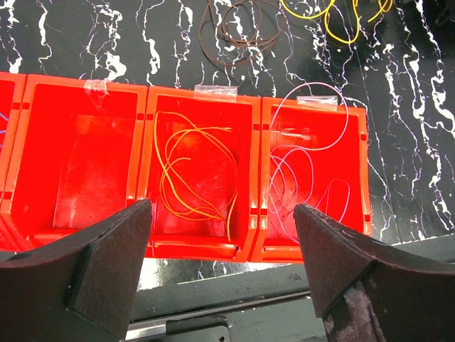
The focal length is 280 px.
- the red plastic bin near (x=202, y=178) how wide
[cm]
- ~12 cm
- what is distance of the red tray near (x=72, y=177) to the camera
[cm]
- ~34 cm
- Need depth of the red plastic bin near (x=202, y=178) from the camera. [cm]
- ~35 cm
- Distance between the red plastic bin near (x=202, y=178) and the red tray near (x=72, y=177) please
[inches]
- ~6 in
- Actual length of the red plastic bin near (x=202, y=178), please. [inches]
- ~7 in
